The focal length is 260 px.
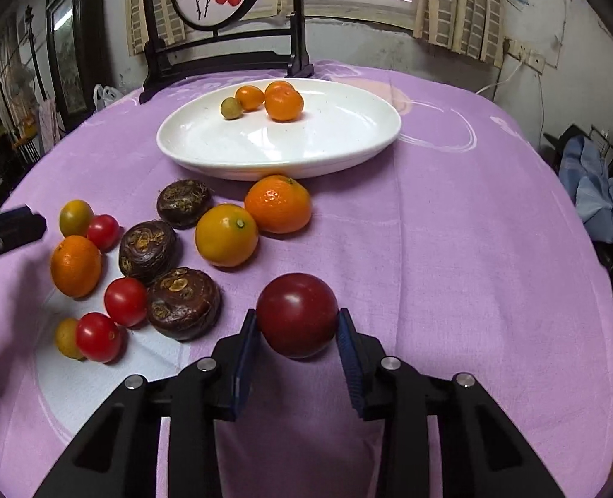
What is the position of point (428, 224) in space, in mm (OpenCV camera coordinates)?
(90, -18, 172)

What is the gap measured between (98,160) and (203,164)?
0.240 meters

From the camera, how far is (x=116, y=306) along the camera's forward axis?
110 mm

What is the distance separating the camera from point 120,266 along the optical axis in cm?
13.3

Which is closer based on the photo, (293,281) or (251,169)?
(293,281)

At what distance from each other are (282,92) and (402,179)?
0.550ft

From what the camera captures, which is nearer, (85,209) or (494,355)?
(494,355)

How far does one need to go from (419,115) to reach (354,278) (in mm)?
272

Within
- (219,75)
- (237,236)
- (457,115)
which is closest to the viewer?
(237,236)

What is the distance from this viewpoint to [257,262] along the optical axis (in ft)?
0.510

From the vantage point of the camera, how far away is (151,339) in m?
0.122

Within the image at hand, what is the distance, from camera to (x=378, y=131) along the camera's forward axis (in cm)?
23.6

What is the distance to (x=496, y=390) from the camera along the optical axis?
0.095m

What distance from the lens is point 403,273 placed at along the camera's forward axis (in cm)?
14.8

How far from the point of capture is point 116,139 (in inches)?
11.13

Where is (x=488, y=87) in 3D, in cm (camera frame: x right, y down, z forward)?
(68.0, -60.2, 61.9)

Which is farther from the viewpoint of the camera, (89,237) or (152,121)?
(152,121)

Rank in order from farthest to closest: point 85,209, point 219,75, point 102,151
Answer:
point 219,75, point 102,151, point 85,209

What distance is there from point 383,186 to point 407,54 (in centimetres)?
95.0

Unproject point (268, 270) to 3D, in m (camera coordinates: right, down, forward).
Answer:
(-0.023, 0.013, 0.152)

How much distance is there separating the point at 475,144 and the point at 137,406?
372 mm

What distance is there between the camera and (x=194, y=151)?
0.229m

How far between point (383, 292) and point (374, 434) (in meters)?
0.079
